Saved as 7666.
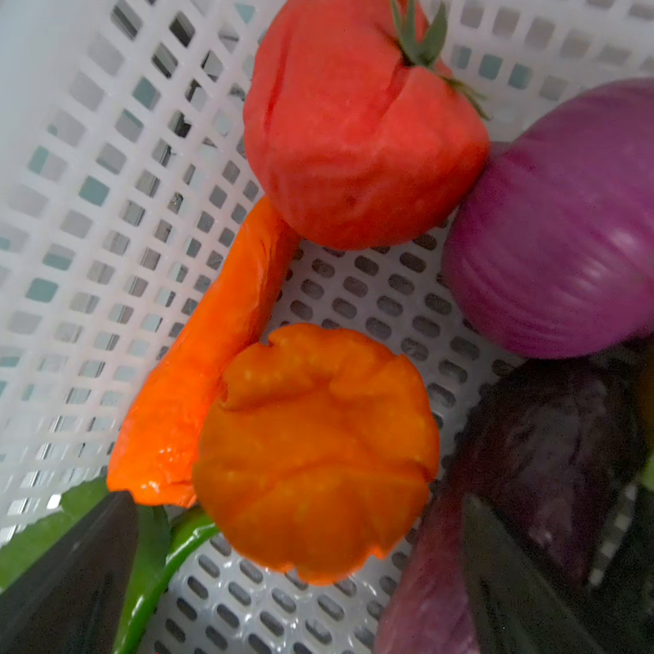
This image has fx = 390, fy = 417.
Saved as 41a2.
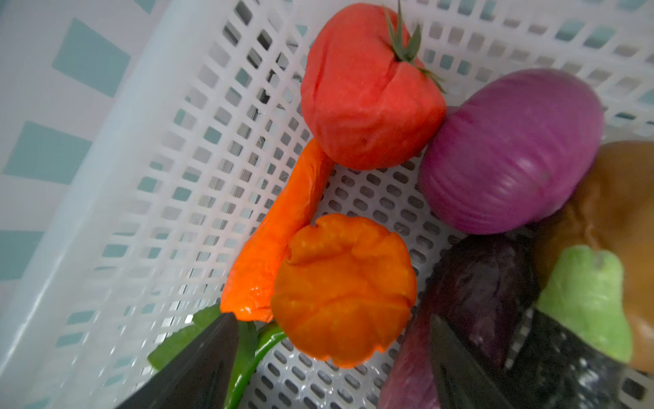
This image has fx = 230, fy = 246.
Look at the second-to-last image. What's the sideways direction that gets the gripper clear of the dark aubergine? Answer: left
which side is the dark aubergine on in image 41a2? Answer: right
